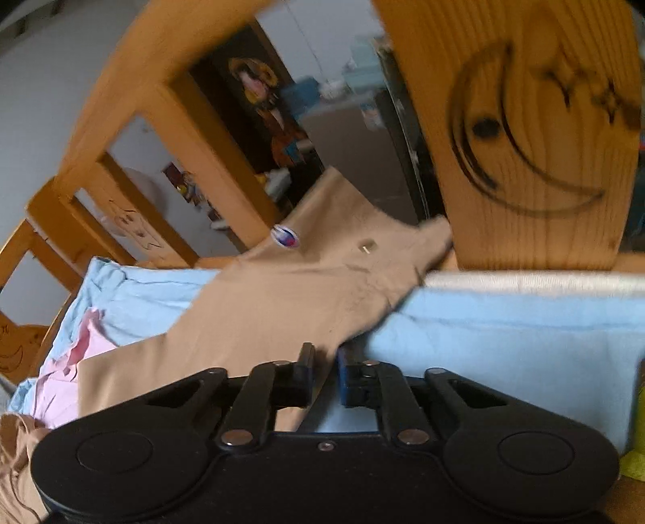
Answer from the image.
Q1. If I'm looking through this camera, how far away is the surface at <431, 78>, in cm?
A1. 9.4 cm

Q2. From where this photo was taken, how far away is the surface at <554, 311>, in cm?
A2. 11.5 cm

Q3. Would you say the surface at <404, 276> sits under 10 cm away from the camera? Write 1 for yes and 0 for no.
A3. 0

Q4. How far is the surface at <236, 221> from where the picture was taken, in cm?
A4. 23.5 cm

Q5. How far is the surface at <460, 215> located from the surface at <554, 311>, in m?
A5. 0.071 m

